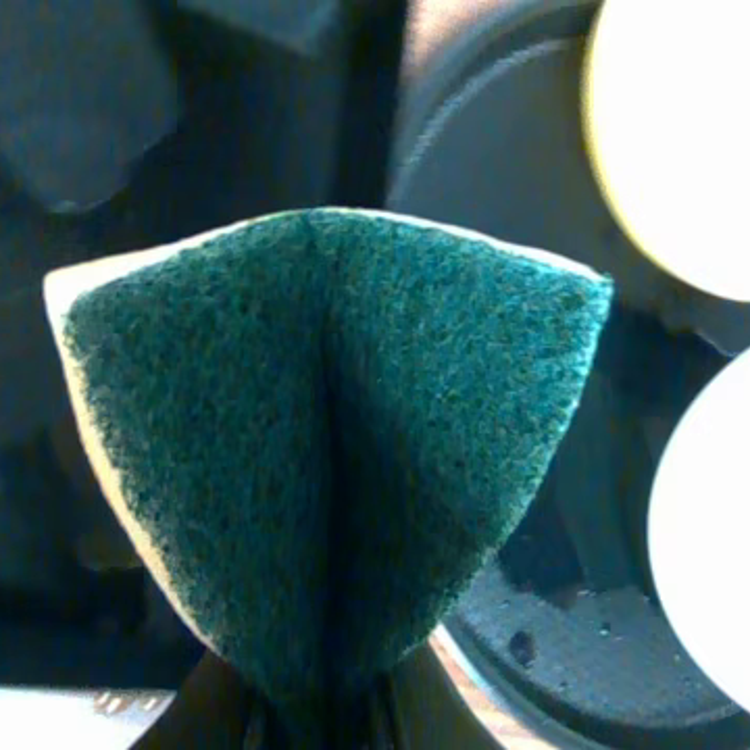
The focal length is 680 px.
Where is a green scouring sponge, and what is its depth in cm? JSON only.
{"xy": [326, 357], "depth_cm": 7.9}
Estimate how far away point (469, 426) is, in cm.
7.1
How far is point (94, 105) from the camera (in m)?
0.238
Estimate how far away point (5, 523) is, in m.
0.211
